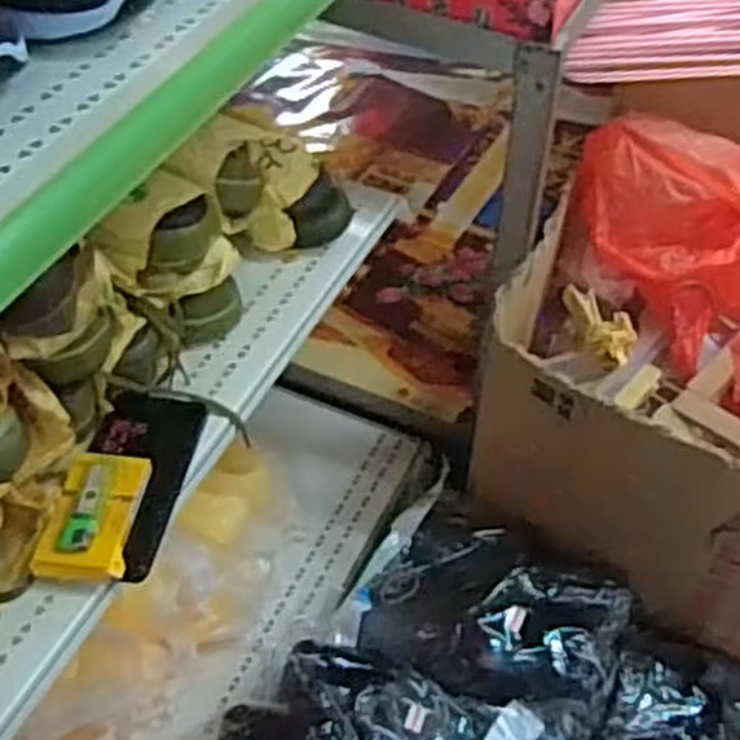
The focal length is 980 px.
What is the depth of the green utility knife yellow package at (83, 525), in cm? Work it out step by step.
Opposite edges: (107, 454), (73, 581)
True span ≈ 9.5 cm
Apparent span = sqrt((107 - 73)^2 + (581 - 454)^2) = 131 px
Depth = focal length * true span / apparent span = 980 * 9.5 / 131 = 71.1 cm
